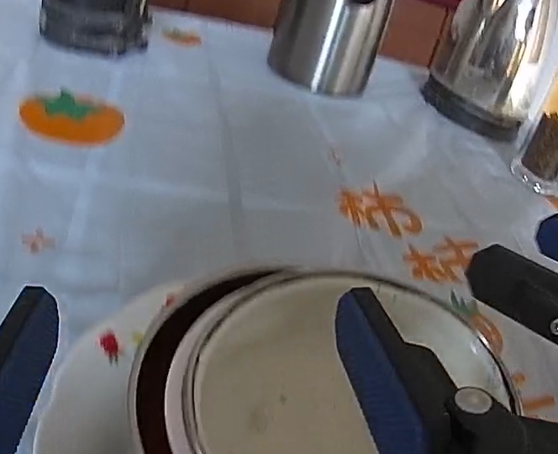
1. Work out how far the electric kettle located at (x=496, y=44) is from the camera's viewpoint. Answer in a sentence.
The depth is 23.9 in.
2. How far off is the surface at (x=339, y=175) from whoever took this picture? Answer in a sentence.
Its depth is about 17.3 in.
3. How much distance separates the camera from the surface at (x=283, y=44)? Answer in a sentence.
The camera is 23.0 in from the surface at (x=283, y=44).
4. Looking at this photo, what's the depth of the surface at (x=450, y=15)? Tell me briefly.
Around 88.7 in.
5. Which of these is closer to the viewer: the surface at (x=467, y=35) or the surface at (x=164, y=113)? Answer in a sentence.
The surface at (x=164, y=113) sits closer.
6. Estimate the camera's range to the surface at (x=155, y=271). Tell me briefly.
About 11.3 in.
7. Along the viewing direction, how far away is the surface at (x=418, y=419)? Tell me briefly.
Depth: 3.3 in.
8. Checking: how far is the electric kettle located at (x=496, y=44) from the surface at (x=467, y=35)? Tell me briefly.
About 1.6 in, straight-line.
